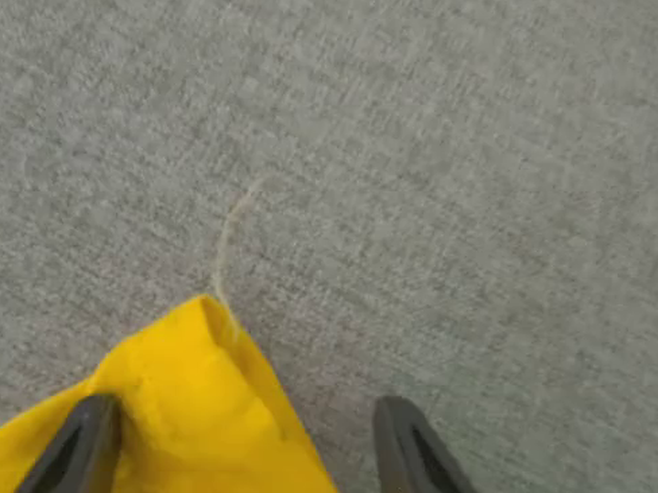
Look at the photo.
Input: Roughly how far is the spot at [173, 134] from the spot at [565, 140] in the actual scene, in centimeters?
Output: Around 8.0 centimeters, point to point.
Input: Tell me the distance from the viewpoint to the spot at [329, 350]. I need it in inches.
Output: I'd estimate 4.6 inches.
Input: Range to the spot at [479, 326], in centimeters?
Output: 12.7 centimeters from the camera.
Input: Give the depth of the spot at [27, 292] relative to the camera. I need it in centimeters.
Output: About 10.4 centimeters.
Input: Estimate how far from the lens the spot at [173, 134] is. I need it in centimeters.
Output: 11.9 centimeters, roughly.
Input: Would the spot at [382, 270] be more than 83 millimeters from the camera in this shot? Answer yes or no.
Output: yes
